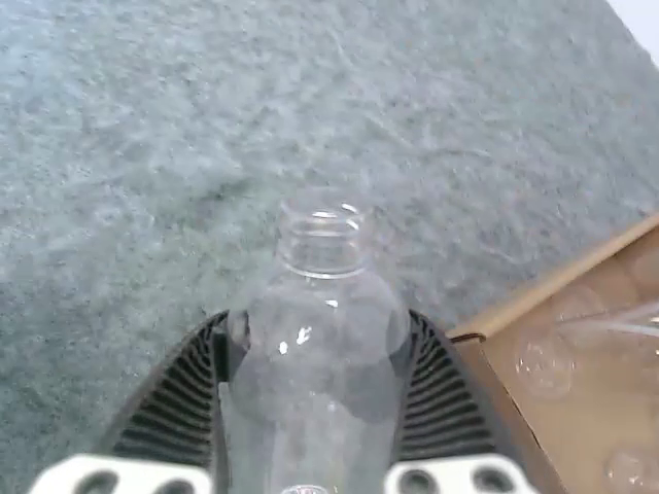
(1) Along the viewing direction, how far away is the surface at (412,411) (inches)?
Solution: 3.6 inches.
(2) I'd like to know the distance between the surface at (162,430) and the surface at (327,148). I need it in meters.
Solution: ~0.232 meters
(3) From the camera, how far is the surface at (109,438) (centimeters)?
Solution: Looks like 8.1 centimeters.
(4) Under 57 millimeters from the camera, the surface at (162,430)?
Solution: No.
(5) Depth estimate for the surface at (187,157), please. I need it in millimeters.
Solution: Depth: 268 millimeters.
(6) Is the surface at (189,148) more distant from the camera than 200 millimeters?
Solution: Yes.
